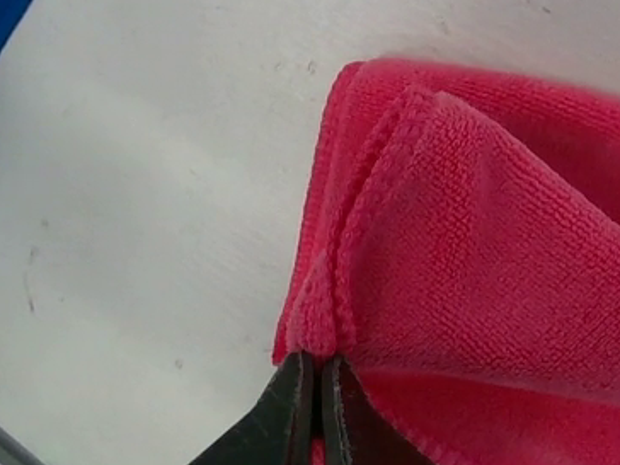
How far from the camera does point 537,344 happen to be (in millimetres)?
152

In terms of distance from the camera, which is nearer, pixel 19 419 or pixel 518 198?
pixel 518 198

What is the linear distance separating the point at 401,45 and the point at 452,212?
0.08 meters

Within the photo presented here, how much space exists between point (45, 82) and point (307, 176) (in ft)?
0.42

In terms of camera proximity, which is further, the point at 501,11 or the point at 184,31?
the point at 184,31

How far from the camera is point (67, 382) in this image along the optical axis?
0.36 metres

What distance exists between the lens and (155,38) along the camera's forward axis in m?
0.25

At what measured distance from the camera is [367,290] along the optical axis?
14.4cm

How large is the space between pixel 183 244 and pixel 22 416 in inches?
7.79

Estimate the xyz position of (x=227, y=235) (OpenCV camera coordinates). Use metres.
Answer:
(-0.033, 0.002, 0.269)

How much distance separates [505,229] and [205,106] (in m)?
0.14

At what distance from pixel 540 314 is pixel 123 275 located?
209mm

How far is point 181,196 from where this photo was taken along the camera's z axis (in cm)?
27.4

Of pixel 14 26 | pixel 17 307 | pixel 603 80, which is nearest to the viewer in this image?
pixel 603 80

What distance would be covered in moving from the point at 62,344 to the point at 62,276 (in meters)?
0.04

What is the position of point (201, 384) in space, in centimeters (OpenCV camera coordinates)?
(-5.0, 7.1, 30.8)

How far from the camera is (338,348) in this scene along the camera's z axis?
0.14 meters

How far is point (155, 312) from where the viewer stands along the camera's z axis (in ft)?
1.00

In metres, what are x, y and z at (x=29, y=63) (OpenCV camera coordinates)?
(-0.118, -0.071, 0.290)

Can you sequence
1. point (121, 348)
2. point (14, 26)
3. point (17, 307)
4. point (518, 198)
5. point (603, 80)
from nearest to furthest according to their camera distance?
1. point (518, 198)
2. point (603, 80)
3. point (14, 26)
4. point (121, 348)
5. point (17, 307)

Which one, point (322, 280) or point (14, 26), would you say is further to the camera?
point (14, 26)

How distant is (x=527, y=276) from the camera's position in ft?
0.49

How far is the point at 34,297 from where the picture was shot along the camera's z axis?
1.143ft
